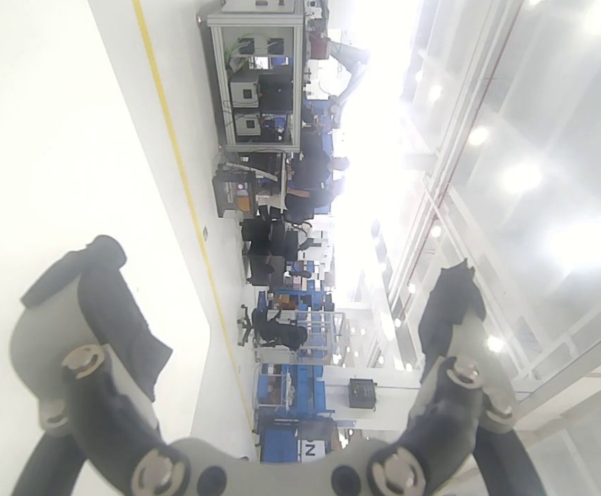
<question>Give the depth of the point at (175, 328) relative to the camera. Measure in m. A rough figure will do.</question>
<answer>0.7 m</answer>
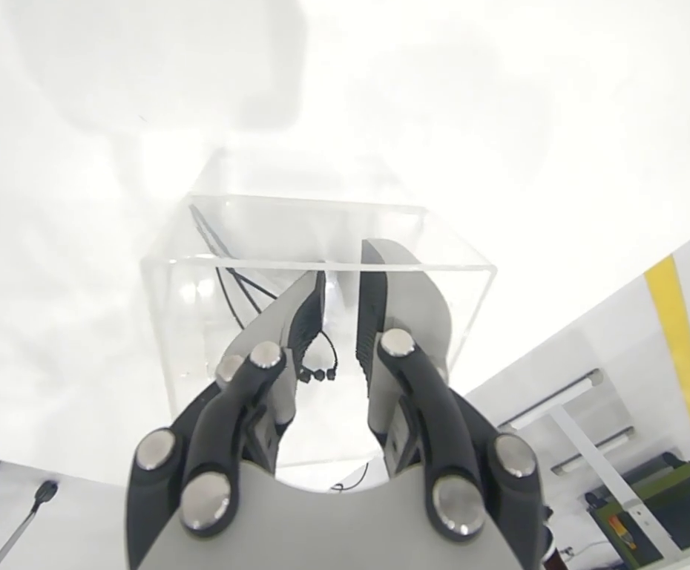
<question>Give the depth of the point at (27, 565) relative to the camera. Measure in m. A rough figure will do.</question>
<answer>1.5 m</answer>
